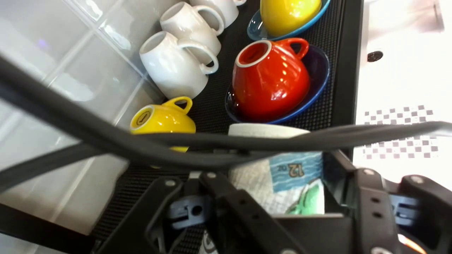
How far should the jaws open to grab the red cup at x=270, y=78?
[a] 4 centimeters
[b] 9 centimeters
b
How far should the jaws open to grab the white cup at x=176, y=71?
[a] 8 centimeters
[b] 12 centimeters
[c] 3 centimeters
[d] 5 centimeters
b
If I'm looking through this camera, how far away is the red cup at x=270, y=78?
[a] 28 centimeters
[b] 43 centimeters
a
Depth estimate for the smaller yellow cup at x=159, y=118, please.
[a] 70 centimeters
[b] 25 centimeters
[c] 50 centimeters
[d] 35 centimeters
d
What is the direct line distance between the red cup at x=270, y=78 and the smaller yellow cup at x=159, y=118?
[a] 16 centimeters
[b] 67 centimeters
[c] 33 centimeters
a
